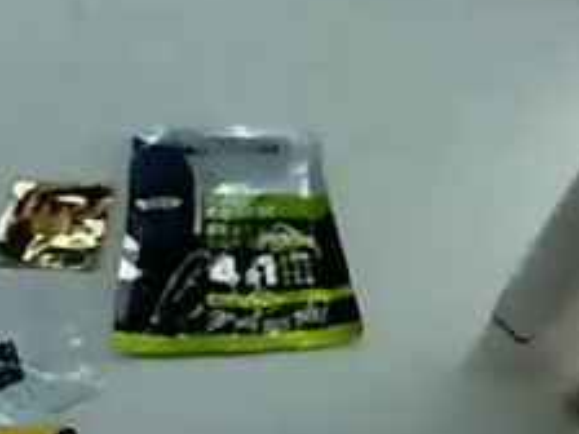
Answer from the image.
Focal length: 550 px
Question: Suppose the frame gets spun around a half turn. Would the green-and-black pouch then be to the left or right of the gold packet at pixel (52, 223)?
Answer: left

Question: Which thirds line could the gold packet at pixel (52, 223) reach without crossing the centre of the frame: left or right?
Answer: left

